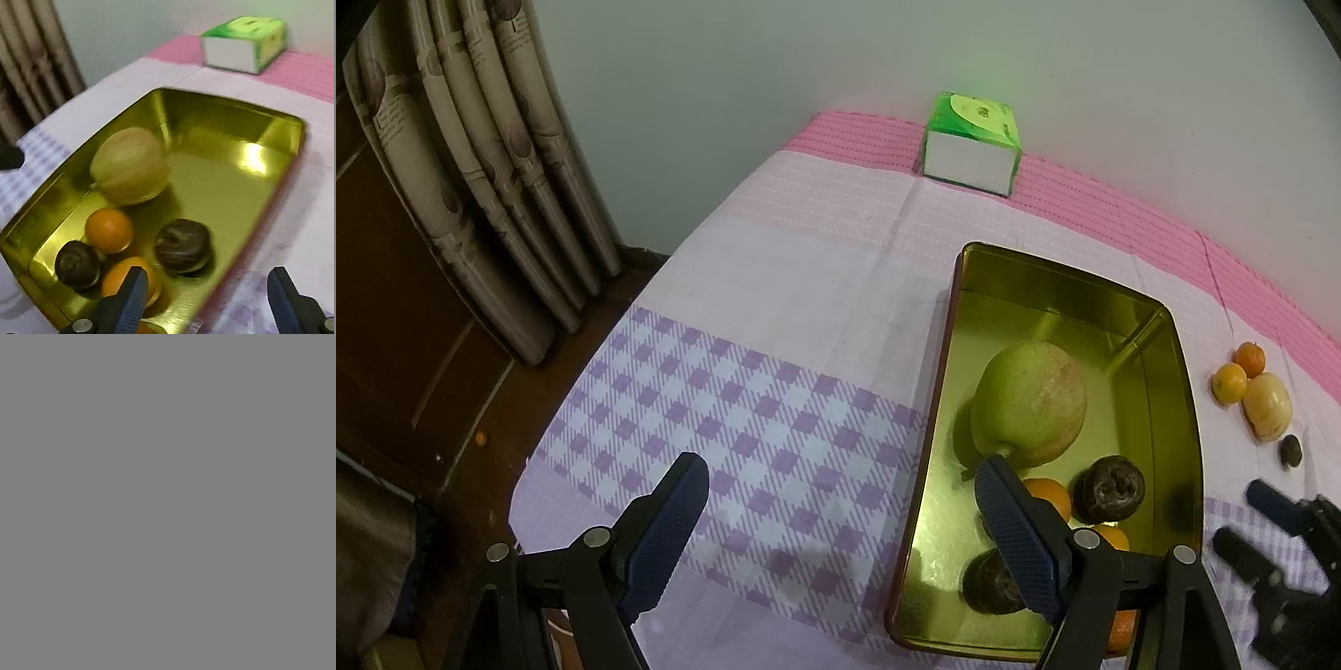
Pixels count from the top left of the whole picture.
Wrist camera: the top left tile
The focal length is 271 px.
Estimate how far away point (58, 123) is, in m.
0.359
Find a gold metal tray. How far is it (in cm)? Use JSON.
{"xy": [278, 125], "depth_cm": 22.7}
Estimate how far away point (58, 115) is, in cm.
37.5
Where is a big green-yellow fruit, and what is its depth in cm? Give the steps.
Position in the image: (130, 171)
Endpoints: (125, 128), (132, 205)
Size in pixels = sqrt((132 - 125)^2 + (205 - 128)^2) = 77 px
Physical size ≈ 6.0 cm
Distance = focal length * physical size / size in pixels = 271 * 6.0 / 77 = 21.1 cm
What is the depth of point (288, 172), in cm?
17.7
